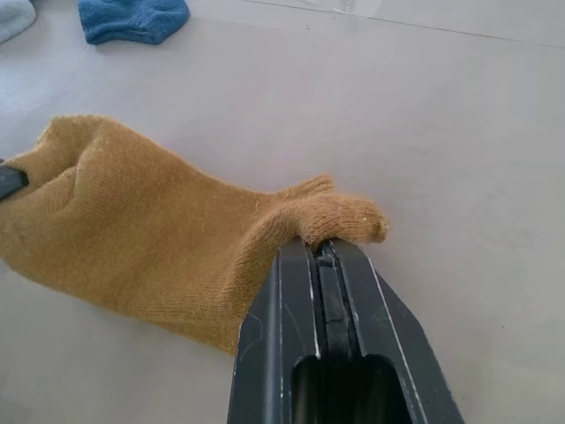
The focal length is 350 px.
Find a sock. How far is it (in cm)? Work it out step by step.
Location: (142, 21)
Edges: (81, 22), (184, 22)
Apparent span = 184 - 81 = 103 px
Real span: about 9.3 cm
Distance from the camera = focal length * real span / apparent span = 350 * 9.3 / 103 = 31.6 cm
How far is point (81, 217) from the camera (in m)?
0.135
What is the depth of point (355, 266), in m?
0.073
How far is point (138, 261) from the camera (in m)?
0.142
